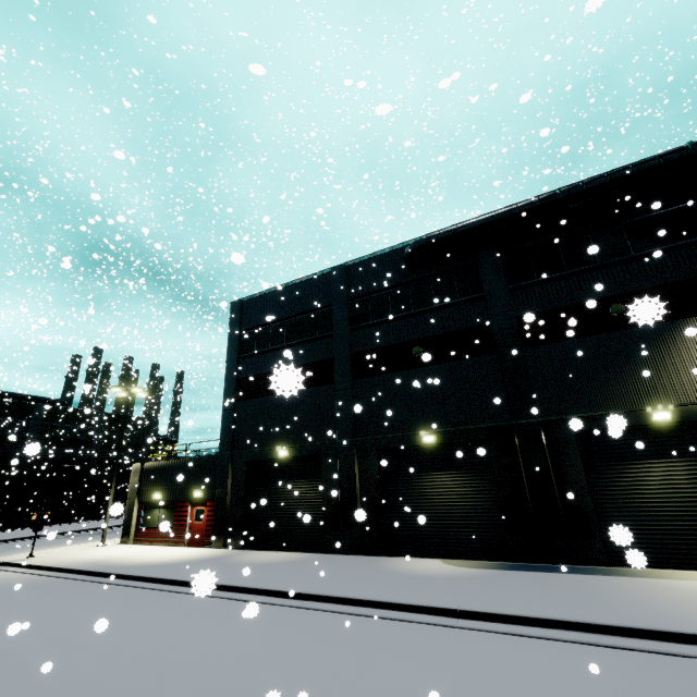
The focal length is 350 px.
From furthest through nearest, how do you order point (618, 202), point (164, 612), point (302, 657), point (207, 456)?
point (207, 456) > point (618, 202) > point (164, 612) > point (302, 657)

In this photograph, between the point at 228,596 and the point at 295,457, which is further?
the point at 295,457

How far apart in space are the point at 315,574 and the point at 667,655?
31.2ft

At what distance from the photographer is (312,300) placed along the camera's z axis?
2095cm

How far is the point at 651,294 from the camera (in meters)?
13.2

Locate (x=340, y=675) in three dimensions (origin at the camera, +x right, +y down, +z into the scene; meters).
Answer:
(-0.15, 5.98, 6.36)

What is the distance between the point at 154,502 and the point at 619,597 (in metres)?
23.6

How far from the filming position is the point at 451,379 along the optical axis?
15711mm

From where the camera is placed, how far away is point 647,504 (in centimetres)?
1177

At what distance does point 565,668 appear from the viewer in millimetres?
6227

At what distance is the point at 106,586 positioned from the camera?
1255 cm

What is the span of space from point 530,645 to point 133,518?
23601mm

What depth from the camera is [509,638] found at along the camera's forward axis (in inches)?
293

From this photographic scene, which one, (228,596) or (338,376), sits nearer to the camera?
(228,596)

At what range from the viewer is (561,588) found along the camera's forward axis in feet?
31.3

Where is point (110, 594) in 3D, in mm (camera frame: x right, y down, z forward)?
(-8391, 8660, 12289)

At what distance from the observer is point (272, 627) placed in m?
8.64

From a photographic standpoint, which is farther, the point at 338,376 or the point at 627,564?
the point at 338,376

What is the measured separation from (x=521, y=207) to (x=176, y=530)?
24966 millimetres

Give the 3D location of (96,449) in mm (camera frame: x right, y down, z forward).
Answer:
(-37980, 15176, 52500)

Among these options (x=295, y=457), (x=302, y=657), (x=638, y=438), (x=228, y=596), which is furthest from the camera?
(x=295, y=457)

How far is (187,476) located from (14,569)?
27.4 ft

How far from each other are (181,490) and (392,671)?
61.5 feet
